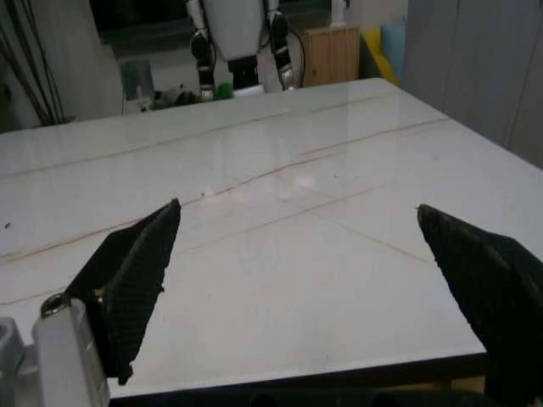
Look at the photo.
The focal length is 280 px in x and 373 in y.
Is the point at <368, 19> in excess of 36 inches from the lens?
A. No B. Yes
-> B.
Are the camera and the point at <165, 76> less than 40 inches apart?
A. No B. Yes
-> A.
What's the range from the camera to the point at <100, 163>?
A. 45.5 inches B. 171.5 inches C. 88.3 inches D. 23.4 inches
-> D.
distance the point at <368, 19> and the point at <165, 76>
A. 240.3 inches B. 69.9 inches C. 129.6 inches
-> B.
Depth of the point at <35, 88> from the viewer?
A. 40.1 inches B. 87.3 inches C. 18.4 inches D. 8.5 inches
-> B.
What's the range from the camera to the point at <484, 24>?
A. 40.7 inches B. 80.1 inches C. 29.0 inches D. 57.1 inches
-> A.
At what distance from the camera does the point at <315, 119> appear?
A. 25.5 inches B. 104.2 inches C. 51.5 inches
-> A.
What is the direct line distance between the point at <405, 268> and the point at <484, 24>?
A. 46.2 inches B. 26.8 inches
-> A.
